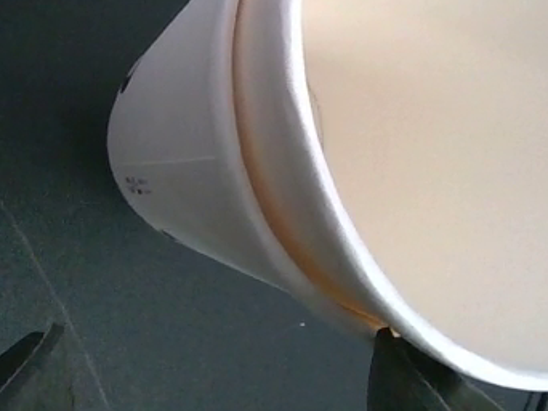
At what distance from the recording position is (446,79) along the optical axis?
0.14 metres

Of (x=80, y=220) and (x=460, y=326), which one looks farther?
(x=80, y=220)

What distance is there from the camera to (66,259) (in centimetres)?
18.5

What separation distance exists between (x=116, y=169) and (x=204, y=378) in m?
0.08

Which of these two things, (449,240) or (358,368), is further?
(358,368)

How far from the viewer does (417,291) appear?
12.7 cm

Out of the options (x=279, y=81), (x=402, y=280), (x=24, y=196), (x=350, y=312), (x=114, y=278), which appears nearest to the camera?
(x=279, y=81)

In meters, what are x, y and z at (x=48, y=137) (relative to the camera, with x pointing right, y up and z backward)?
(-0.068, 0.021, -0.185)

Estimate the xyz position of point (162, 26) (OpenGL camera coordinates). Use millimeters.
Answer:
(-41, 67, -227)

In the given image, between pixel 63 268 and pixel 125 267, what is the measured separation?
2.3 centimetres

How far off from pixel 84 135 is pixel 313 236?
0.449ft

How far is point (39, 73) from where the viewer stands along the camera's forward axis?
18.5cm

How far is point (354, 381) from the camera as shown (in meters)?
0.29

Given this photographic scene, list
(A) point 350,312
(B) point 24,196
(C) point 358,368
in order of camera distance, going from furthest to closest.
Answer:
(C) point 358,368
(B) point 24,196
(A) point 350,312

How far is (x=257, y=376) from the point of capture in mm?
243

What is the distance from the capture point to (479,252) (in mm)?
130

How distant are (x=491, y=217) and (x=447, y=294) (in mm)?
21

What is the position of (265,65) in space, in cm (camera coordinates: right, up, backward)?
(-0.1, 1.6, -7.2)

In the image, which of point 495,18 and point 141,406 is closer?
point 495,18

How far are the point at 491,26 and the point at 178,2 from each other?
0.459ft

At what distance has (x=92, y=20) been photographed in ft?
0.67

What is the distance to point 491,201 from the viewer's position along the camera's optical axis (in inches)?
5.32

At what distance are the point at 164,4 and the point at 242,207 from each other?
0.17 metres
